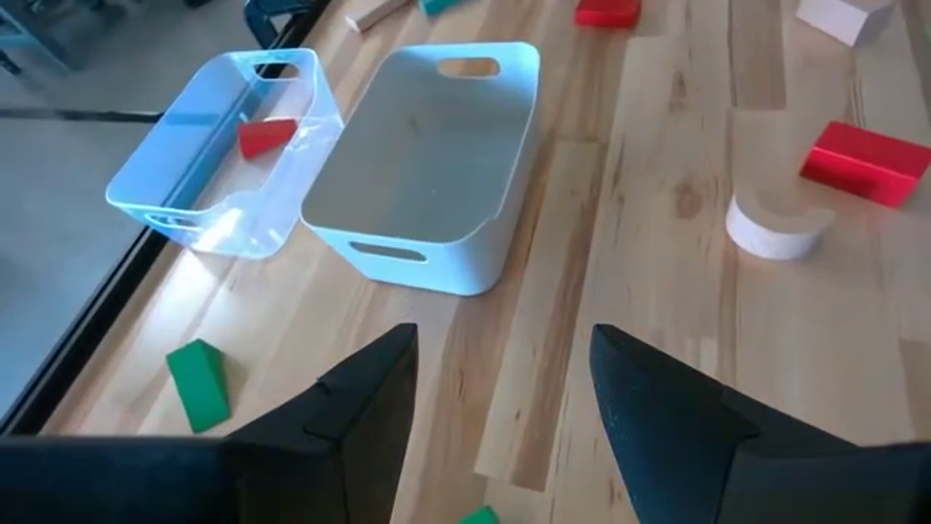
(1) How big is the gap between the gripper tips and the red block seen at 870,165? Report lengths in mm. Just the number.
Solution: 331
